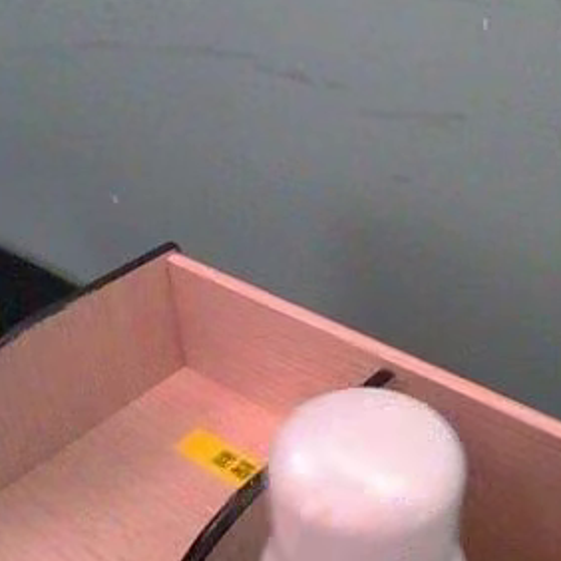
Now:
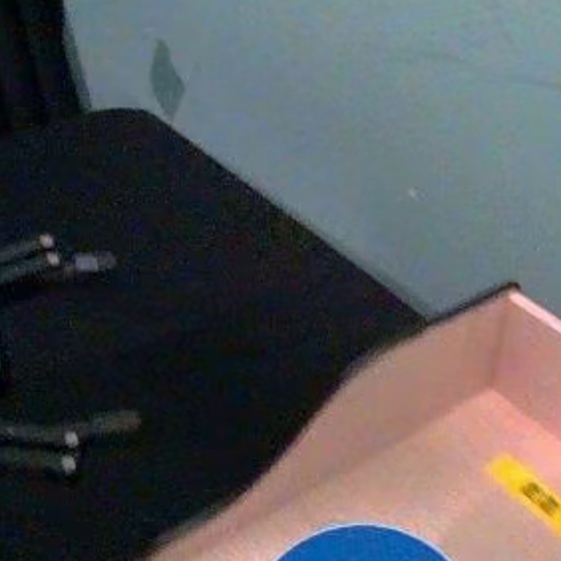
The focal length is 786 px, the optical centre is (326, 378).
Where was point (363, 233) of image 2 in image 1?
[82, 256]
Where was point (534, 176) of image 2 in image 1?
[210, 151]
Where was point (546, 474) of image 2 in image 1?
[240, 440]
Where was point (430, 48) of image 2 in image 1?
[85, 39]
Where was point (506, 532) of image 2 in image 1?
[197, 506]
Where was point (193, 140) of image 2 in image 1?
out of view
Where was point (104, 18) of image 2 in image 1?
out of view
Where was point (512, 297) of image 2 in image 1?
[171, 258]
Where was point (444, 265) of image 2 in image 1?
hidden
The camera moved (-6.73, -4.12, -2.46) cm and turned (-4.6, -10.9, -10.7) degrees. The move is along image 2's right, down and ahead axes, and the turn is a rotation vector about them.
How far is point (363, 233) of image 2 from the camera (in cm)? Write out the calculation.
Match in image 1: (82, 256)
Lens distortion: small
With the camera's turn undone = (82, 256) rotated by (4.6, 10.9, 10.7) degrees = (267, 167)
Disparity in x = 267 - 363 = -96 px
Pixels from centre = 267 - 326 = -59 px
Depth = (focal length * move right - pixels from centre * move ahead) / disparity = (786 * (-6.73) - (-59) * (-2.46)) / (-96) = (-5289.78 - 145.14) / (-96) = -5434.92 / (-96) = 56.6 cm
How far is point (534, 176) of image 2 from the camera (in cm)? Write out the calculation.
Match in image 1: (210, 151)
Lens distortion: small
With the camera's turn undone = (210, 151) rotated by (4.6, 10.9, 10.7) degrees = (410, 78)
Disparity in x = 410 - 534 = -124 px
Pixels from centre = 410 - 326 = 84 px
Depth = (focal length * move right - pixels from centre * move ahead) / disparity = (786 * (-6.73) - 84 * (-2.46)) / (-124) = (-5289.78 - (-206.64)) / (-124) = -5083.14 / (-124) = 41.0 cm
